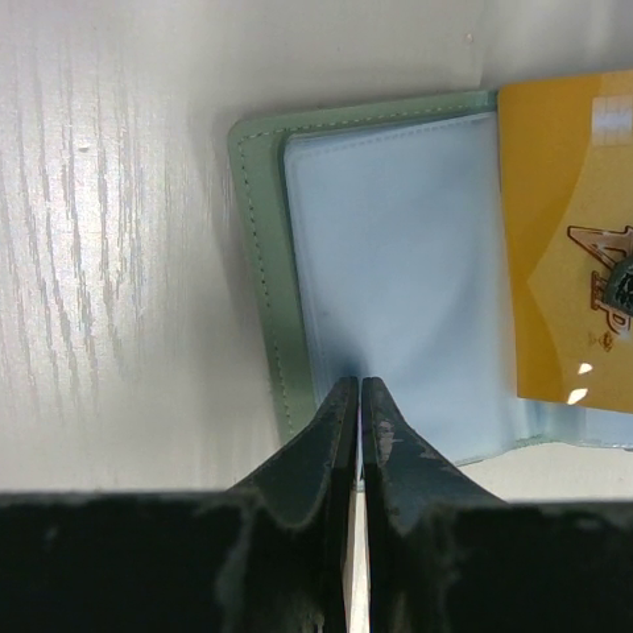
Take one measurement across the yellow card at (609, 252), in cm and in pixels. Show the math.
Physical size ≈ 8.0 cm
Opposite edges: (590, 406), (632, 71)
Apparent size = √((632 − 590)² + (406 − 71)²) = 338 px
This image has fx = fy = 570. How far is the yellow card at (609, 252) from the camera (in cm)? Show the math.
Depth = focal length × physical size ÷ apparent size = 570 × 8.0 ÷ 338 = 13.5 cm
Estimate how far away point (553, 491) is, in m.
0.184
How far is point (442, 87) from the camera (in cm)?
13.9
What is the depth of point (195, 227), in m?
0.134
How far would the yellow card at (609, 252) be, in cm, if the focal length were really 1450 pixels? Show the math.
Depth = focal length × physical size ÷ apparent size = 1450 × 8.0 ÷ 338 = 34.3 cm
